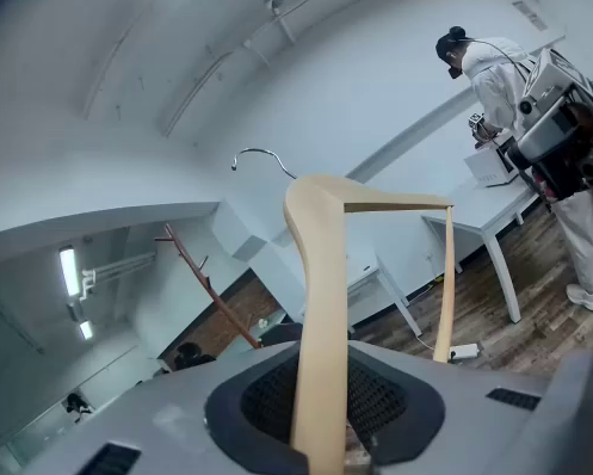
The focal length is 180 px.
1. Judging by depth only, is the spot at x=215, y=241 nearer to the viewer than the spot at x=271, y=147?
no
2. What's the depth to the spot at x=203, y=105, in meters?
around 1.65 metres
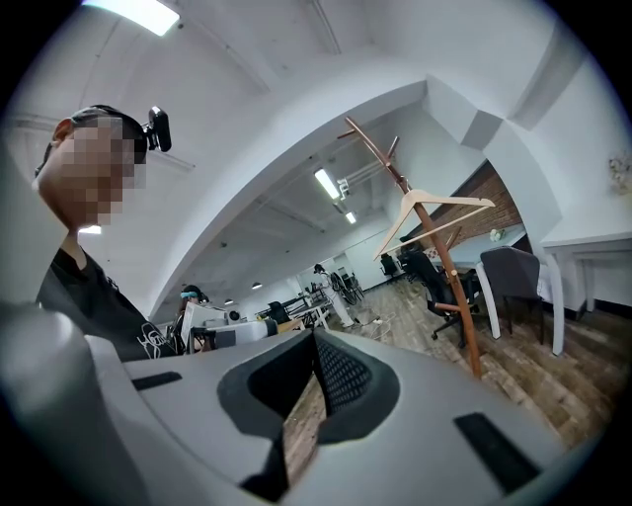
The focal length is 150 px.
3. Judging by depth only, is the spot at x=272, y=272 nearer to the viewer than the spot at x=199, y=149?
no
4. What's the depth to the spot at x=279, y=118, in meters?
around 1.07 metres
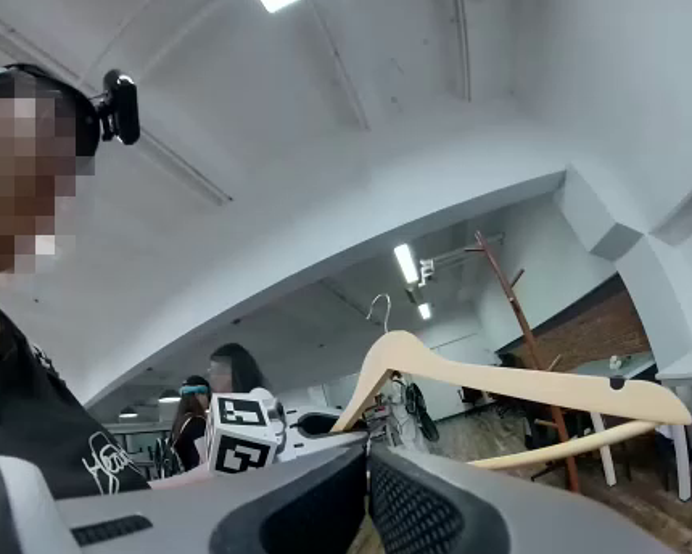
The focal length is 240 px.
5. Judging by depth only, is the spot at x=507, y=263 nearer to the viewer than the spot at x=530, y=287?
no
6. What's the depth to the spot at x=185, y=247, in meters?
around 2.51 metres
